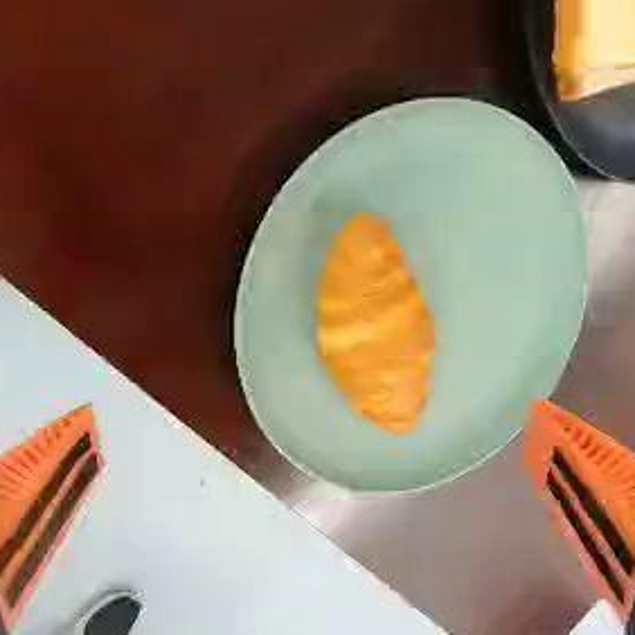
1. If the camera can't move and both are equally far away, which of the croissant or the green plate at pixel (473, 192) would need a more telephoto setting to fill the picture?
the croissant
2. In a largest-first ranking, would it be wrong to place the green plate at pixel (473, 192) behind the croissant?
yes
